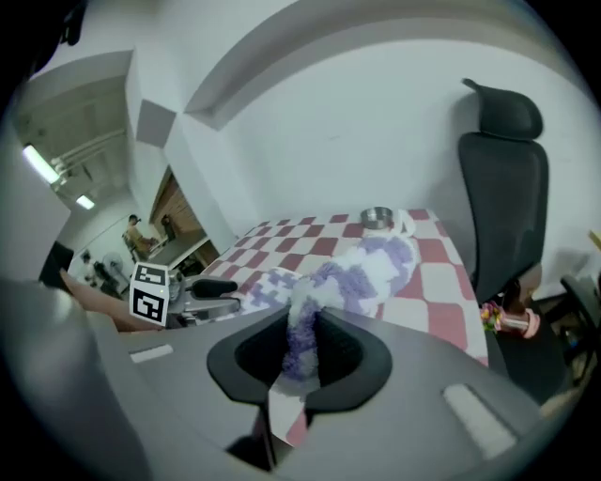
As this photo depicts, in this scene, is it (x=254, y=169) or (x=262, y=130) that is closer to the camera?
(x=262, y=130)

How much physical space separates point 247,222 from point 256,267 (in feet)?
1.563

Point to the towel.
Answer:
(357, 267)

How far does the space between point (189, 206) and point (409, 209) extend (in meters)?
1.896

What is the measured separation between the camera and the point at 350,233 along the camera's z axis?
0.418m

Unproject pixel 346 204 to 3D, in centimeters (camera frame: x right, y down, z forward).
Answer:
(18.0, -14.1, 56.2)

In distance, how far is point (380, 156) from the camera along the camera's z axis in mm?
406

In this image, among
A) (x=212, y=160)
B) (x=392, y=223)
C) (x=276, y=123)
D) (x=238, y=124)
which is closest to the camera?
(x=392, y=223)

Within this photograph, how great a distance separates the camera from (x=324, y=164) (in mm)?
510

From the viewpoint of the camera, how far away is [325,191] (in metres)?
0.570

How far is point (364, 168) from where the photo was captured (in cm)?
45.4

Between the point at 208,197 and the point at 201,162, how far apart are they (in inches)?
7.35

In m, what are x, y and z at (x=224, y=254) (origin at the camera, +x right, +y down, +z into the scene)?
(-0.347, 0.071, 0.586)

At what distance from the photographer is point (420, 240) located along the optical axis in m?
0.291

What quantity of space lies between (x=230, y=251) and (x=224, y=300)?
1.339 feet

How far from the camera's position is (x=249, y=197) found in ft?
2.593

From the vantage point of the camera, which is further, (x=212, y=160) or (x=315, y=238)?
(x=212, y=160)

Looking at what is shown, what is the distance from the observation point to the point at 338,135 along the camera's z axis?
1.399 feet
